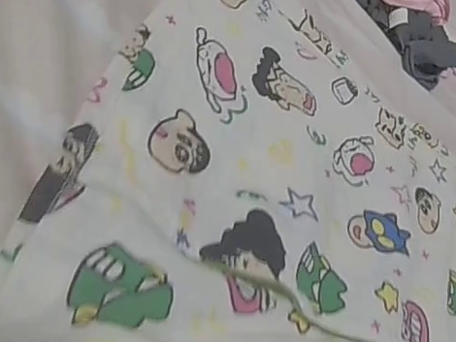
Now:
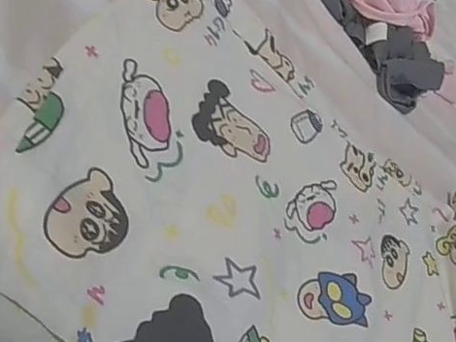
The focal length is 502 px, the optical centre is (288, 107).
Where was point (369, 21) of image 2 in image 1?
[391, 7]
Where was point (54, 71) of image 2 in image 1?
[144, 33]
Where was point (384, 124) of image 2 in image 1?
[411, 95]
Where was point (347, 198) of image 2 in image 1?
[384, 152]
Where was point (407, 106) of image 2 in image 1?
[430, 82]
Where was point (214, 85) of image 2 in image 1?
[268, 52]
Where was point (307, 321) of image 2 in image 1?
[357, 248]
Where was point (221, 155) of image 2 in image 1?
[277, 107]
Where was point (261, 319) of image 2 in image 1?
[319, 238]
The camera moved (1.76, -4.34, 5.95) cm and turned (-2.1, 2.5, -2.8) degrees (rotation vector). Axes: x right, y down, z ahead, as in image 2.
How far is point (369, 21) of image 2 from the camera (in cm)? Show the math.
Same point in image 1: (391, 7)
Lens distortion: small
Without the rotation = (391, 7) rotated by (2.1, -2.5, 2.8) degrees = (374, -7)
Parallax in y = -7 - 21 = -28 px
Pixels from centre = -7 - 107 = -114 px
Depth = (focal length * move down - pixels from centre * move ahead) / parallax = (502 * (-4.34) - (-114) * 5.95) / (-28) = (-2178.68 - (-678.3)) / (-28) = -1500.38 / (-28) = 53.6 cm
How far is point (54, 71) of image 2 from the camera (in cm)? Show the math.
Same point in image 1: (144, 33)
Lens distortion: too large to triangulate
Depth ~ 23.9 cm
